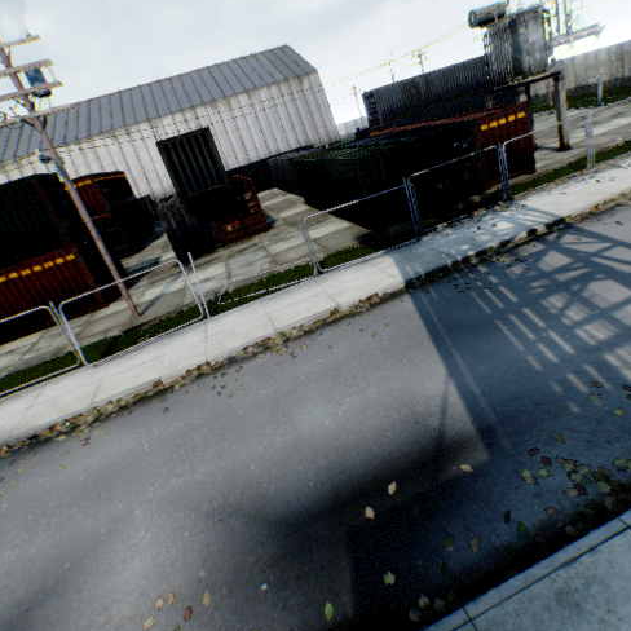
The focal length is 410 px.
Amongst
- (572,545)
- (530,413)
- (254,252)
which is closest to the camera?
(572,545)

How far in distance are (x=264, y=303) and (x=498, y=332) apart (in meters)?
7.27

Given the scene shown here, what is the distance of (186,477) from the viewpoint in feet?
24.2

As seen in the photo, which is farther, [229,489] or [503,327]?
[503,327]

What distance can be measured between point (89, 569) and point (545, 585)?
19.4ft

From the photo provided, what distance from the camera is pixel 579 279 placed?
8996 mm

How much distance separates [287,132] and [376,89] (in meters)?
24.1

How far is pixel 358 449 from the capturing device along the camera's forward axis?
667cm

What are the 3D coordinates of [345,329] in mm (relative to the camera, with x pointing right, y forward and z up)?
(771, 10360, -301)

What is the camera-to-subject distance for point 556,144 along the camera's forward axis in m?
21.3

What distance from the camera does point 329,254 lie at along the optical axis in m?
15.9

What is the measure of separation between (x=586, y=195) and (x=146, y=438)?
14469 mm

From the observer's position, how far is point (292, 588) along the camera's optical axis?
200 inches

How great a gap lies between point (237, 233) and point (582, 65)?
37.3 meters

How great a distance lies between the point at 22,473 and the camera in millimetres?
9105

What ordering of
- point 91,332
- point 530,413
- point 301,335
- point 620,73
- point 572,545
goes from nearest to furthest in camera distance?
point 572,545 < point 530,413 < point 301,335 < point 91,332 < point 620,73

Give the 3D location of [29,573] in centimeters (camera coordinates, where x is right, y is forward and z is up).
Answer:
(-424, 662, -379)

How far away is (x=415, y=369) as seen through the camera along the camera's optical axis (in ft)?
26.3

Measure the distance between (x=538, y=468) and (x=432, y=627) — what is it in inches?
93.6

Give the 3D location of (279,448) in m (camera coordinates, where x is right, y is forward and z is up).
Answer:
(-0.59, 7.28, -2.23)

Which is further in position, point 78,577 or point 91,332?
point 91,332

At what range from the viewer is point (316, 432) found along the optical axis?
24.1 ft

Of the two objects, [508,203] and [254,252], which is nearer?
[508,203]
